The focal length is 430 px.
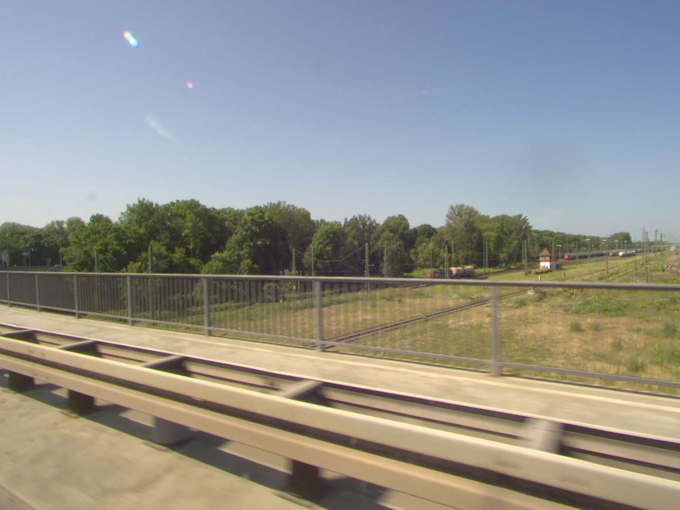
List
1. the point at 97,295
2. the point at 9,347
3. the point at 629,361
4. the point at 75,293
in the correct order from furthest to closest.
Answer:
the point at 629,361, the point at 75,293, the point at 97,295, the point at 9,347

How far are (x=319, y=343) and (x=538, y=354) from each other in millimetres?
22636

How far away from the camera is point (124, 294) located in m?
8.59

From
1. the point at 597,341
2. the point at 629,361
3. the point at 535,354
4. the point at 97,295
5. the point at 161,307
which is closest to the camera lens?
the point at 161,307

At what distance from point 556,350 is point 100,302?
1610 inches

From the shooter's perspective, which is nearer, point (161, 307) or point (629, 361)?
point (161, 307)

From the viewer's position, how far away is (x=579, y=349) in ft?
131

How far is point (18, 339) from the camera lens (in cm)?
399

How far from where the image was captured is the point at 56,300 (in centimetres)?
1078

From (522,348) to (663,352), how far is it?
11657mm

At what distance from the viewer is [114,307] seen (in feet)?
29.7

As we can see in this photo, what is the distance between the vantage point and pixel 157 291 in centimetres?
791

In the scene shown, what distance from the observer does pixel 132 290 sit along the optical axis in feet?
28.1

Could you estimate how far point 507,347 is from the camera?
137 ft

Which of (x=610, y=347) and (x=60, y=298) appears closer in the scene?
(x=60, y=298)

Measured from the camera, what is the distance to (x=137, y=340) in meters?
6.98

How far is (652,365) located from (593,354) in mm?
4955

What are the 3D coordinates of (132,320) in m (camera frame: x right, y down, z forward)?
(-4.07, 1.23, 8.56)

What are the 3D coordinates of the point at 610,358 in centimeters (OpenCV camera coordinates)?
(2407, 881, 3711)

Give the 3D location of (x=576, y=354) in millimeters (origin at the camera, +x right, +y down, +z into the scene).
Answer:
(21450, 8702, 38019)

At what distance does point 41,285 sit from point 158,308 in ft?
18.9

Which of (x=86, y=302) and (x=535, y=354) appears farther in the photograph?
(x=535, y=354)

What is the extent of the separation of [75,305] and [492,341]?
42336 millimetres
